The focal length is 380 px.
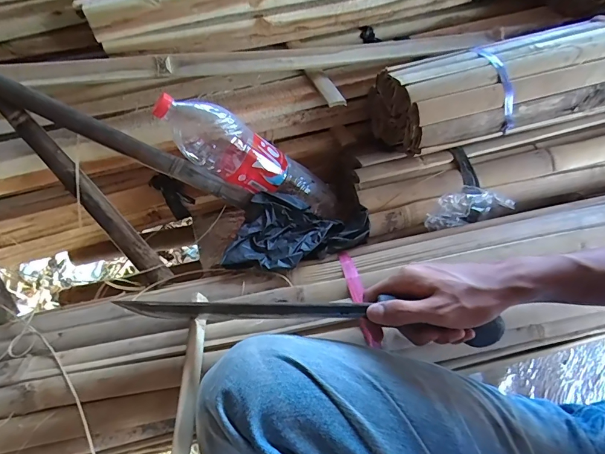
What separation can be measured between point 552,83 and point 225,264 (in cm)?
51.9

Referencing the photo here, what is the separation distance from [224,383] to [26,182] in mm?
444

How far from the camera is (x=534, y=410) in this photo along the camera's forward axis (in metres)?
0.385

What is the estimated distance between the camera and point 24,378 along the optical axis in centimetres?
41.3

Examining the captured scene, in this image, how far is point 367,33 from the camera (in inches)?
26.59

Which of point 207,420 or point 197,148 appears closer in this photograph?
point 207,420

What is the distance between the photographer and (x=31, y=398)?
0.406m

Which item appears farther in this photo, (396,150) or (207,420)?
(396,150)

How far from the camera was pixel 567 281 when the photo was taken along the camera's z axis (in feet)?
1.100

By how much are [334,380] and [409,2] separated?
0.644 m

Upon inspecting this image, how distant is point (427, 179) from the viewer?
56.6cm

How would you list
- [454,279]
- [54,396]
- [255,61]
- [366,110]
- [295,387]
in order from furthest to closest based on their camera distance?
[366,110]
[255,61]
[54,396]
[454,279]
[295,387]

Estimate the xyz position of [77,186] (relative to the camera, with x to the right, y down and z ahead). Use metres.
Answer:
(-0.301, -0.055, 0.503)

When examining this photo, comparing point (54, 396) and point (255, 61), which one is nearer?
point (54, 396)

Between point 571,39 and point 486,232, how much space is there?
31.2cm

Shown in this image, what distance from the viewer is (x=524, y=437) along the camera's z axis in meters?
0.349

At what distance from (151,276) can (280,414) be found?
0.287 meters

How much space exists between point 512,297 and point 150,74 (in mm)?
530

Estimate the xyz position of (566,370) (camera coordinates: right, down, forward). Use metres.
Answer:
(0.370, 0.202, 0.528)

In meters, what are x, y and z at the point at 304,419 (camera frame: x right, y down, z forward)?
(0.001, 0.155, 0.301)

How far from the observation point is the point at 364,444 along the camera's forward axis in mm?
310

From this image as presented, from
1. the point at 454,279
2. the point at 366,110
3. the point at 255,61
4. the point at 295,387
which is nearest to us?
the point at 295,387

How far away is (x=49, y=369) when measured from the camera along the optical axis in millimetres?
417
